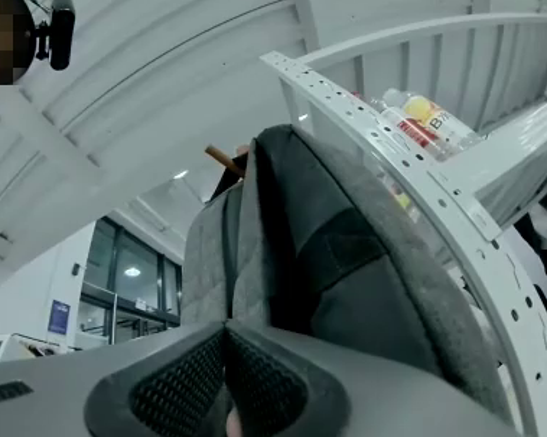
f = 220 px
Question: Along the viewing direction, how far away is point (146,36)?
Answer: The range from the camera to point (146,36) is 0.863 m.

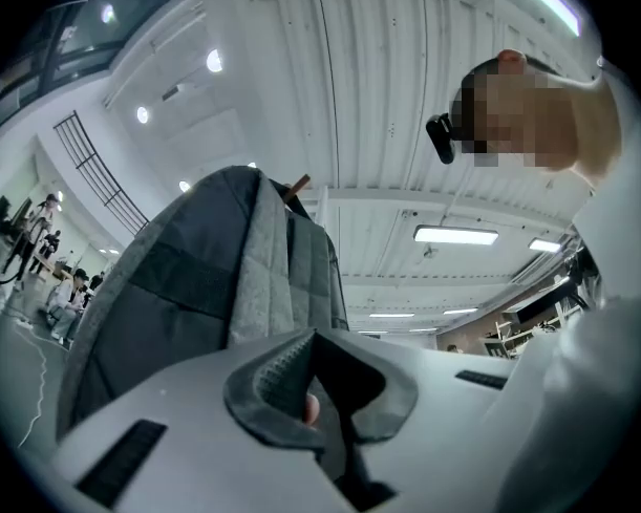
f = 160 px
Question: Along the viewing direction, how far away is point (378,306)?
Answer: The range from the camera to point (378,306) is 4.053 m.

